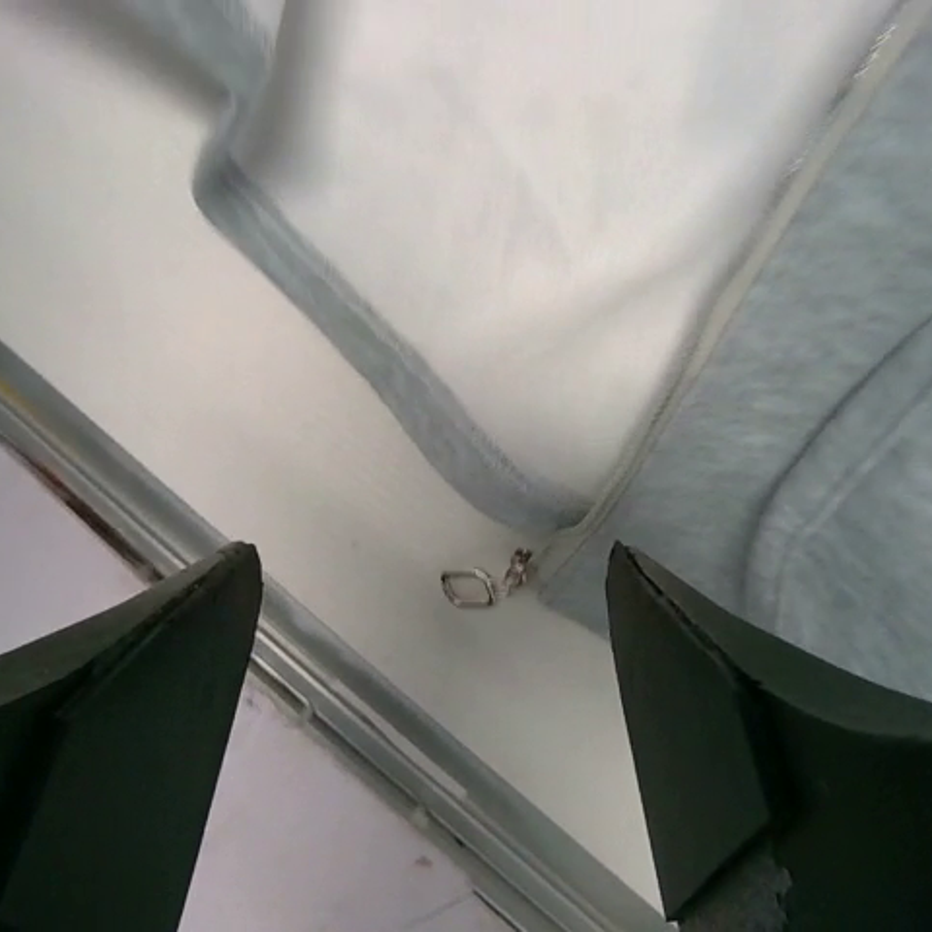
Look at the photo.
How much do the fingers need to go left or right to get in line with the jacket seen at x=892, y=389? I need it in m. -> 0.120 metres to the right
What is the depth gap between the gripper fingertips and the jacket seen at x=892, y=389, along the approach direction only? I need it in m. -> Around 0.064 metres
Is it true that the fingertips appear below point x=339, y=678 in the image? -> No
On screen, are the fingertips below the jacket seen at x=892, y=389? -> Yes
